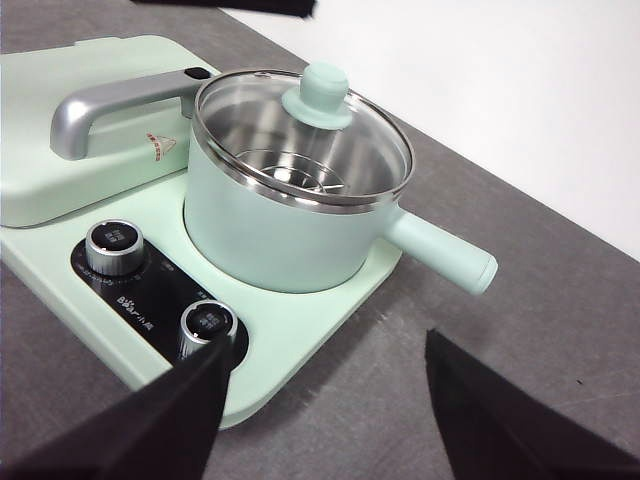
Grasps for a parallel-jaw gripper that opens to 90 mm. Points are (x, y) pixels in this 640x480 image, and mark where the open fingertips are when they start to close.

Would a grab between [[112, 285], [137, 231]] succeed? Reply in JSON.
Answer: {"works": false, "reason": "blocked"}

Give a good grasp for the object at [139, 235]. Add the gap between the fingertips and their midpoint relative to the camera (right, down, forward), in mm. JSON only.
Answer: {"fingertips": [[105, 214], [144, 295]], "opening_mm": 76, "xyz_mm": [-135, 9, 298]}

